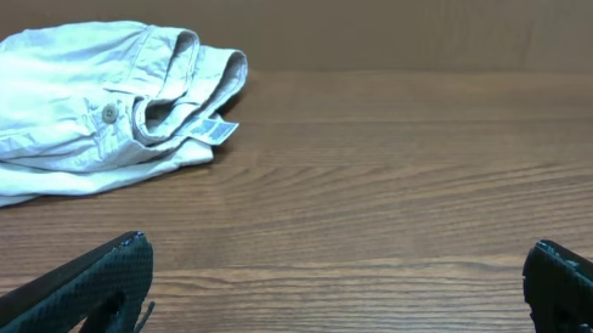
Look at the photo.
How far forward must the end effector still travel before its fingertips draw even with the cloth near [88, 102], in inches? Approx. 10.6 in.
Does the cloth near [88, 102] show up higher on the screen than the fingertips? Yes.
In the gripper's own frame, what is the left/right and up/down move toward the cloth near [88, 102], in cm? Move the gripper 24.2 cm to the left and 8.1 cm down.
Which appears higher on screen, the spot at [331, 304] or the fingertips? The fingertips are higher in the image.
